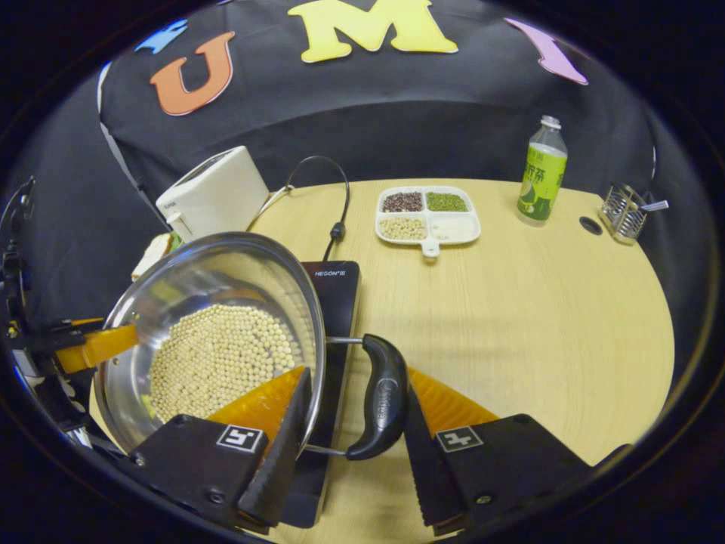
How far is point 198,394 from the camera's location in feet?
0.50

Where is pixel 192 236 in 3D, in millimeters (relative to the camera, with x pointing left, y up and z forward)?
(293, 72, 343)

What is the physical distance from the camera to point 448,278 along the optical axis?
29.8cm

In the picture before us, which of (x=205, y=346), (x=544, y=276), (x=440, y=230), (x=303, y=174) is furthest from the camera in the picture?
(x=303, y=174)

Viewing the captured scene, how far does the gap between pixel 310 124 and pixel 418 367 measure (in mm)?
602

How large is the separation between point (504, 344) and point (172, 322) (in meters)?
0.37

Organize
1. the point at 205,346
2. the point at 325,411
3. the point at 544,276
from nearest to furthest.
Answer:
the point at 325,411
the point at 205,346
the point at 544,276

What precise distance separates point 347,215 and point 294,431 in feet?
1.28

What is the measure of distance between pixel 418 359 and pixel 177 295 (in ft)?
0.91

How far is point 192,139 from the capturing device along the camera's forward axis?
46.5 centimetres

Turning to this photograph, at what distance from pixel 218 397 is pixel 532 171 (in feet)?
1.61

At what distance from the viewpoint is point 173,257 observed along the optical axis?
19.8cm

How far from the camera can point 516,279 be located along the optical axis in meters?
0.27

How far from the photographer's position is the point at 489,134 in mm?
447

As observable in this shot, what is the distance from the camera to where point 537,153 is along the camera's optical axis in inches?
9.44

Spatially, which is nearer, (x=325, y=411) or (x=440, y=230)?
(x=325, y=411)

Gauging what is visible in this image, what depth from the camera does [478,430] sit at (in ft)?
0.20

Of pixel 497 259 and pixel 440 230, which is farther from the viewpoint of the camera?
pixel 440 230

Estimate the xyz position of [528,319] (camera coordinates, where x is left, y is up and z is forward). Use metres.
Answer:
(-0.198, -0.062, 0.235)

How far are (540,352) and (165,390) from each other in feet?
1.31

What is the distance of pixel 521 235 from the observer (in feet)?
1.06

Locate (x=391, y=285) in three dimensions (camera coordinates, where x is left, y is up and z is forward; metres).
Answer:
(-0.037, -0.019, 0.306)
